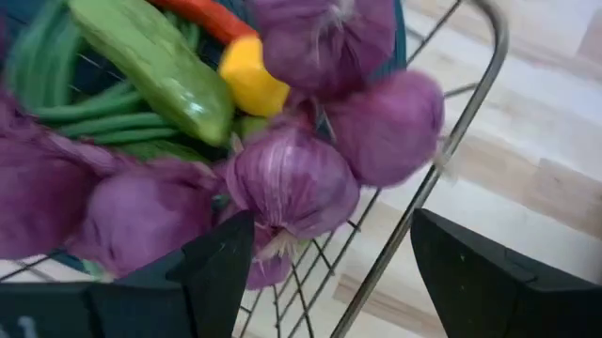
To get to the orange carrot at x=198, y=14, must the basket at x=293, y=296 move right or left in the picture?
left
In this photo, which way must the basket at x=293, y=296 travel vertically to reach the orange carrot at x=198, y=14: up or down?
up
